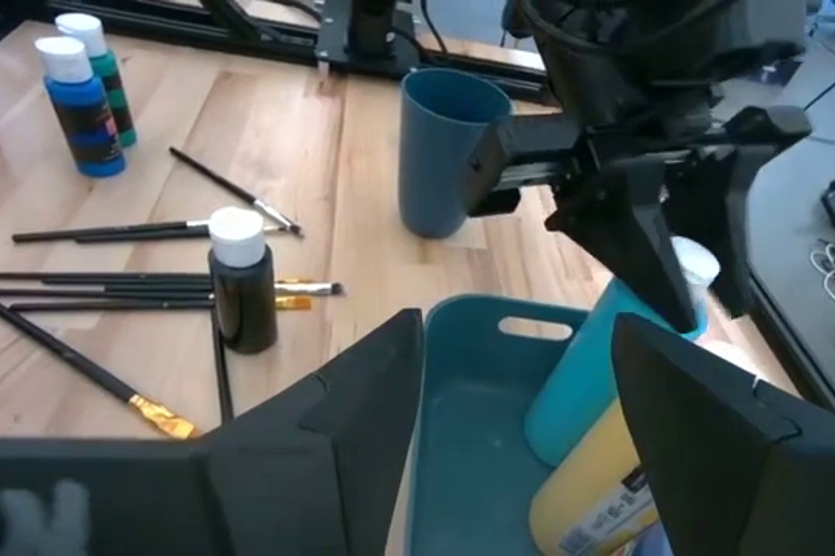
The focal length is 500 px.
Which lateral direction decreases the gripper's distance from the teal bottle at (79, 25)?
=> left
gripper right or left of the small blue bottle at (73, 85)?
=> right
After a forward step of 0.6 m, would the gripper's fingertips sit beyond the small blue bottle at (73, 85)? Yes or no?
=> Yes
Which way do you shift the gripper sideways to narrow the gap between it and the dark-handled paintbrush at (169, 423)?
=> left
To get to the dark-handled paintbrush at (169, 423), does the teal bottle at (79, 25) need to travel up or down in the frame?
=> down
Assuming the dark-handled paintbrush at (169, 423) stays put, should the small blue bottle at (73, 85) be carried down or up in the picture to reach it?
=> down
